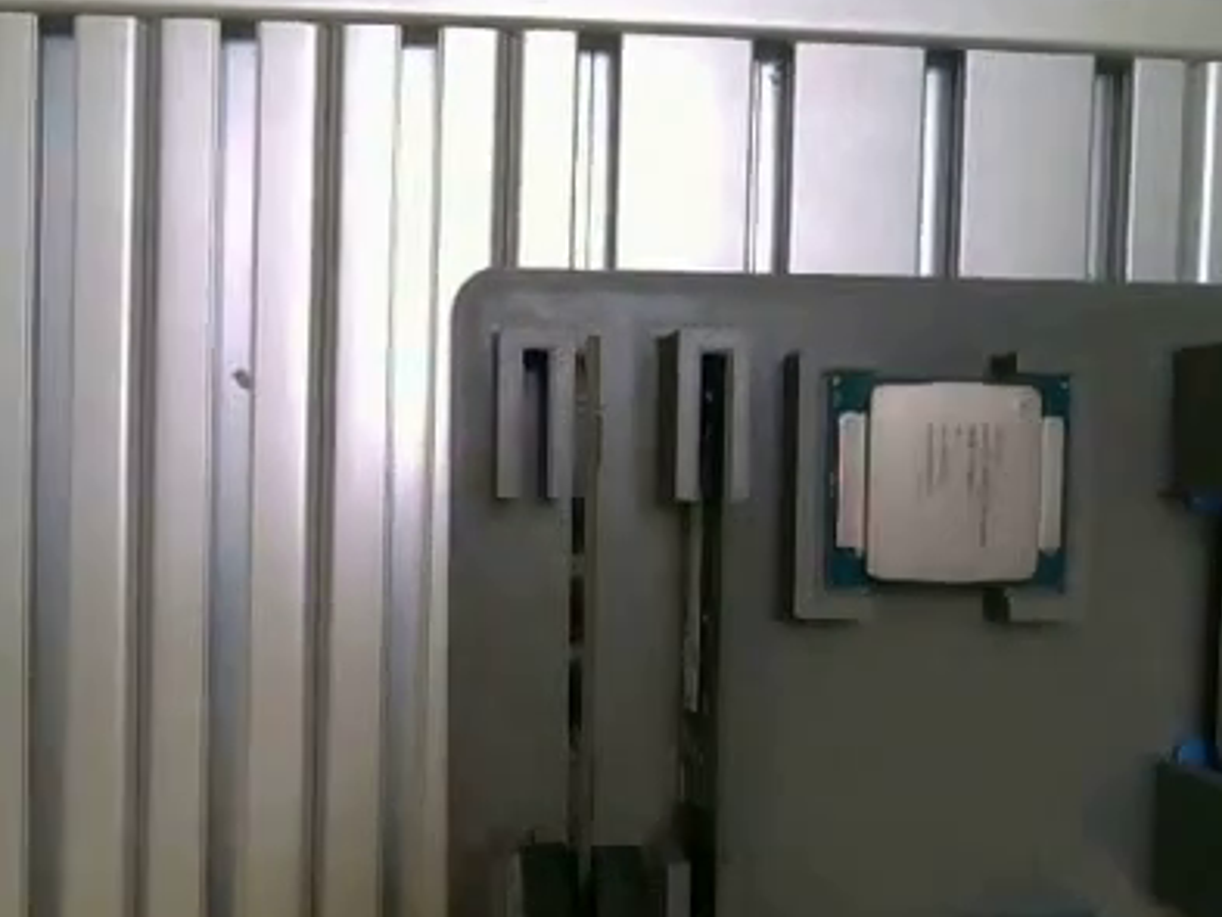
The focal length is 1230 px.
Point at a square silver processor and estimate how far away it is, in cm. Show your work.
Position in the image: (953, 467)
Endpoints: (841, 483), (1061, 483)
Size in the image = 1061 - 841 = 220 px
True size: about 4.8 cm
Depth = focal length * true size / size in the image = 1230 * 4.8 / 220 = 26.8 cm
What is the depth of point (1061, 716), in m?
0.28
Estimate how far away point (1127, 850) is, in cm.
27.6
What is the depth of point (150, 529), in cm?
27.5
